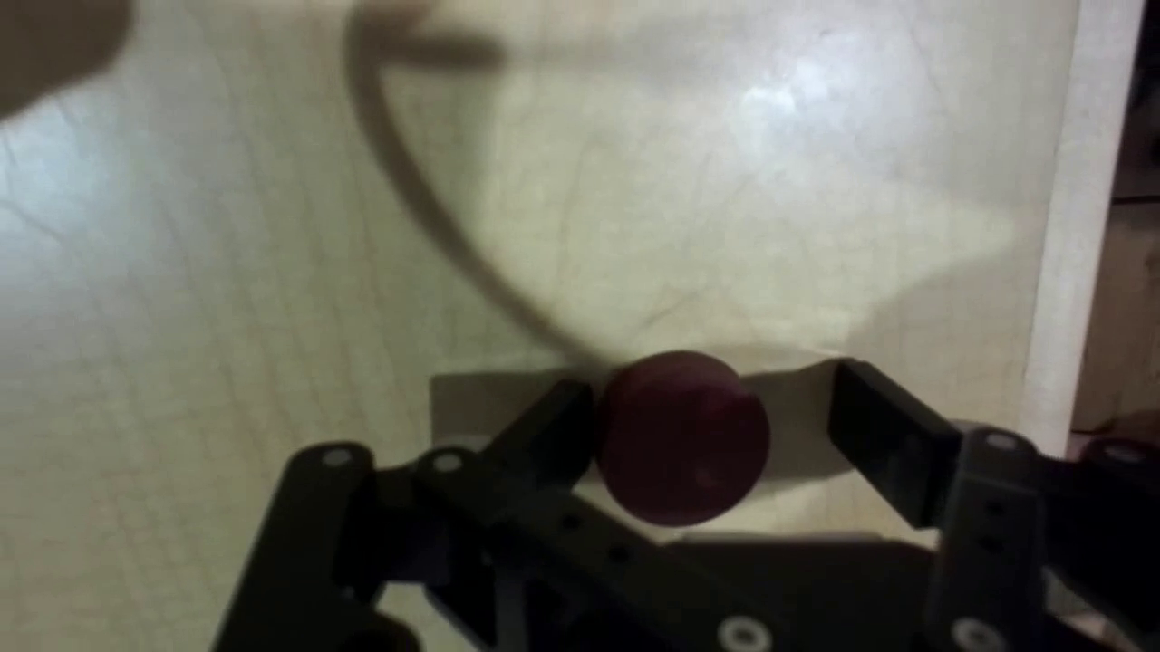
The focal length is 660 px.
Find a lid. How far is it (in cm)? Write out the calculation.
Location: (684, 444)
Endpoints: (682, 351), (682, 526)
Span in pixels = 526 - 351 = 175 px
True span ≈ 4.0 cm
Distance from the camera = focal length × true span / span in pixels = 660 × 4.0 / 175 = 15.1 cm
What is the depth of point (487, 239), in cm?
13.8
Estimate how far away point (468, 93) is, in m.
0.129
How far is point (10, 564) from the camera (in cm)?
14.3
